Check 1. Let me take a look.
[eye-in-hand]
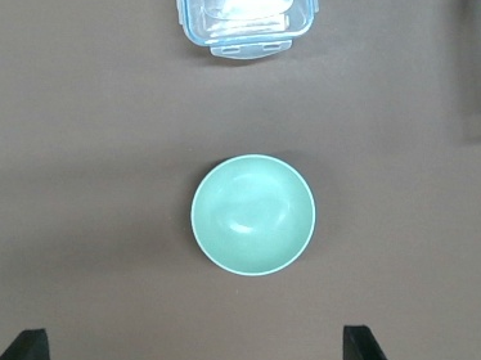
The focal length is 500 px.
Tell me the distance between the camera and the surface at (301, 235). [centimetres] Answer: Somewhere near 57.0 cm.
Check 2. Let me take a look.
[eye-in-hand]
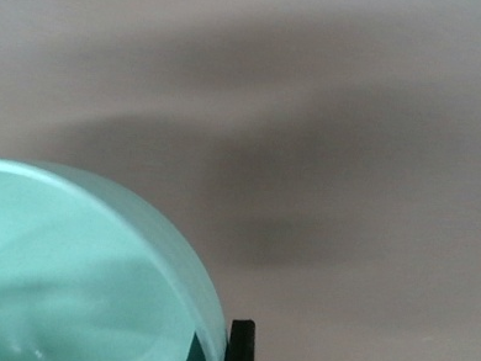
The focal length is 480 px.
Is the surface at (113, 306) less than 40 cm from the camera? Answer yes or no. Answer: Yes
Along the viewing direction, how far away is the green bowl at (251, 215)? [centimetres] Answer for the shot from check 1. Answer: Roughly 58.4 cm.
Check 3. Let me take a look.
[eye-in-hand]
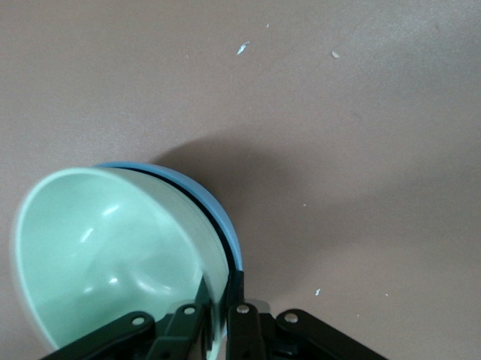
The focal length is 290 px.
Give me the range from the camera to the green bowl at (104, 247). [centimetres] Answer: It's 18.5 cm away.
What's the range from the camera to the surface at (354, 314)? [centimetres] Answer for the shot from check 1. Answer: Roughly 61.1 cm.
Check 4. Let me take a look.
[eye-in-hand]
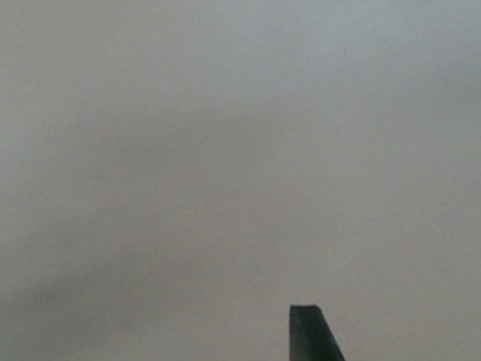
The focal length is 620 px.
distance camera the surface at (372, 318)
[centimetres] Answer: About 41.8 cm from the camera.
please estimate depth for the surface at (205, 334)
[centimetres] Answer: Roughly 41.9 cm from the viewpoint.
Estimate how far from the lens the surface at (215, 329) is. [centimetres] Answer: Around 41.8 cm.
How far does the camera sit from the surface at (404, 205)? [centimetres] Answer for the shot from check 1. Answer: Estimated at 59.2 cm.
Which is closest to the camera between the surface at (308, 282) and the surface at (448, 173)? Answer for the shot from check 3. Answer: Pretty sure it's the surface at (448, 173).
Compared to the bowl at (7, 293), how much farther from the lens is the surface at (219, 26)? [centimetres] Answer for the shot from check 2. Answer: Just about 3.3 cm.
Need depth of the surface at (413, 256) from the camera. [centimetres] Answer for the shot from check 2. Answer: Looks like 23.7 cm.
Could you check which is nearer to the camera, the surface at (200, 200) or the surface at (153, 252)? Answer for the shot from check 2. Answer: The surface at (153, 252) is closest.
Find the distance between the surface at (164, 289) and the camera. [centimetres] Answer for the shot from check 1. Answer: I'd estimate 59.9 cm.
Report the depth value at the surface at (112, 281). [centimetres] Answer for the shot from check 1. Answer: That's 59.5 cm.
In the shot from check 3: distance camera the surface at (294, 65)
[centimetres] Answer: The camera is 17.9 cm from the surface at (294, 65).
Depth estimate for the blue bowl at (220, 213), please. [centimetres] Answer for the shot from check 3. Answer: Estimated at 16.7 cm.
